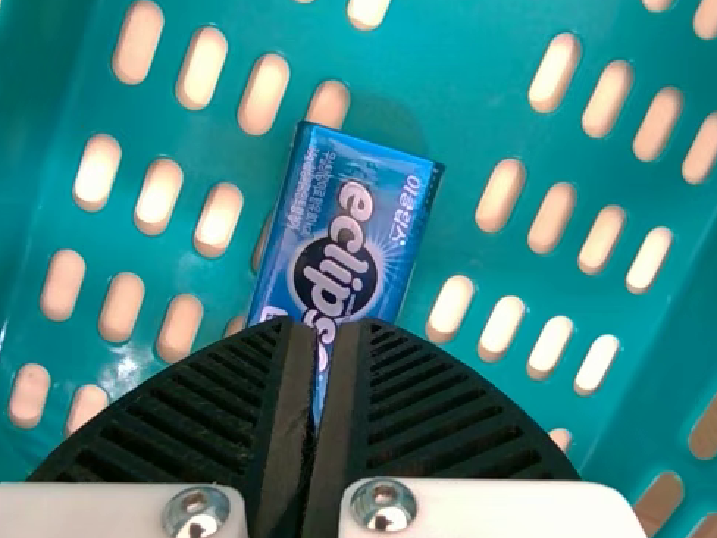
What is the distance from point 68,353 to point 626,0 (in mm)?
194

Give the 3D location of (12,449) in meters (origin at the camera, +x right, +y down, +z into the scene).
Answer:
(-0.109, 0.057, 0.179)

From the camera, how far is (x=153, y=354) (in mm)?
175

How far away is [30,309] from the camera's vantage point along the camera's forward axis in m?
0.170

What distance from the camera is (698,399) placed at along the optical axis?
0.534ft

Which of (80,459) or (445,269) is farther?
(445,269)

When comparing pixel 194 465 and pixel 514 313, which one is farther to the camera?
pixel 514 313

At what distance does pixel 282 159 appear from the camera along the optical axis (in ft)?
0.543

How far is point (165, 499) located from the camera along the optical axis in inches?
2.68

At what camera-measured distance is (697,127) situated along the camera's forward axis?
0.172 metres

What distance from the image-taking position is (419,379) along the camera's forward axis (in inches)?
4.16

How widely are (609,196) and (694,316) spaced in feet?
0.149

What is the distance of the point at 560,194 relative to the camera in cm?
17.3

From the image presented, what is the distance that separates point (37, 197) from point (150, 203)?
0.102 ft

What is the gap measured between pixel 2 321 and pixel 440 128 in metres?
0.140

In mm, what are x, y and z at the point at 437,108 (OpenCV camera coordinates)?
(23, -46, 165)

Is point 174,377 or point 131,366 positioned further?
point 131,366

